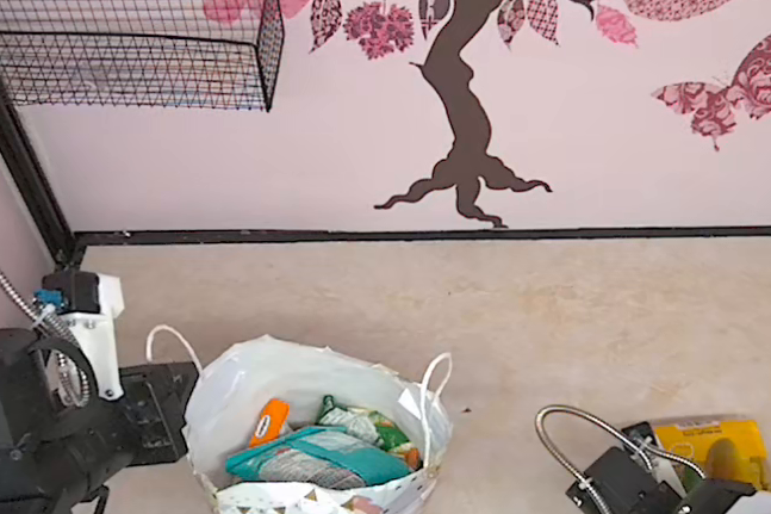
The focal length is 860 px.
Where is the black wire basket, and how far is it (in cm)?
(22, 35), 122.8 cm
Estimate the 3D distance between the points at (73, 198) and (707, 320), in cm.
92.0
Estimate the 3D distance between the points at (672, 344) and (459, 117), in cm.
40.7
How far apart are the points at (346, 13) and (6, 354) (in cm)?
66.7
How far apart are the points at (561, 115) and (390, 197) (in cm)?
26.6
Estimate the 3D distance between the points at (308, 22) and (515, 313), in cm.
44.7
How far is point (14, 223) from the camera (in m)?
1.166
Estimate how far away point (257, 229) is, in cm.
127.1
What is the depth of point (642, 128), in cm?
116.4
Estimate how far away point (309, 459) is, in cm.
79.9
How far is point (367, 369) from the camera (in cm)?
77.9
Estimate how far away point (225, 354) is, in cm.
77.9
